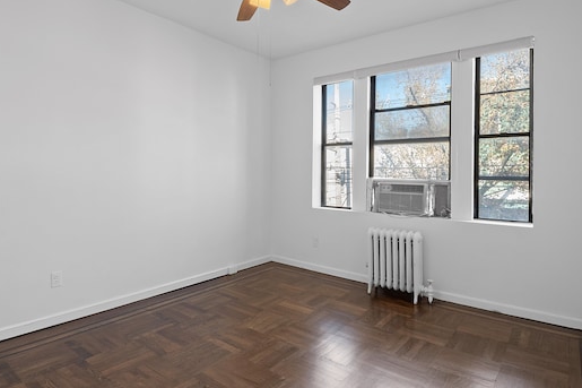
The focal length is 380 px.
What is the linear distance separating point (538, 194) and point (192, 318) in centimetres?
302

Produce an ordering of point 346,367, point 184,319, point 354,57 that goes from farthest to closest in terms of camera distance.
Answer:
1. point 354,57
2. point 184,319
3. point 346,367

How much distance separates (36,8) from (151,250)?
7.22 ft

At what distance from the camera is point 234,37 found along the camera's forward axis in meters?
4.10

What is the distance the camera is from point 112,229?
3269 millimetres

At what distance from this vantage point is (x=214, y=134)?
13.7ft

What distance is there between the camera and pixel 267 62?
4868mm

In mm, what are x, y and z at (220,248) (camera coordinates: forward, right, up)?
(4330, -806, -615)

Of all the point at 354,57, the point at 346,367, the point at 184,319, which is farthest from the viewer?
the point at 354,57

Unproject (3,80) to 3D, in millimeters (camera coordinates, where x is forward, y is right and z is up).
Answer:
(2536, -2019, 794)

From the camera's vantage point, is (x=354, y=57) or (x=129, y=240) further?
(x=354, y=57)

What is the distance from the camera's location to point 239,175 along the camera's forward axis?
4539 millimetres

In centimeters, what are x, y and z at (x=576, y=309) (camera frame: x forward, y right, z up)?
(311, 221, -89)

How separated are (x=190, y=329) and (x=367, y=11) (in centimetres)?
311

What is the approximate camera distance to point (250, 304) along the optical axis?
11.4 ft

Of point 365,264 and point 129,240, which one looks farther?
point 365,264

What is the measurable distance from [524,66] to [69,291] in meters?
4.25

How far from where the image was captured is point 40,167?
2755mm

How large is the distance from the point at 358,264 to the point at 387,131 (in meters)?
1.48

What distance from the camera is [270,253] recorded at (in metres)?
5.05

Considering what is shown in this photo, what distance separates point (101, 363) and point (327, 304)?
6.25 ft

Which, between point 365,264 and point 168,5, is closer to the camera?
point 168,5

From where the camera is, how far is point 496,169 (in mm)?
3503
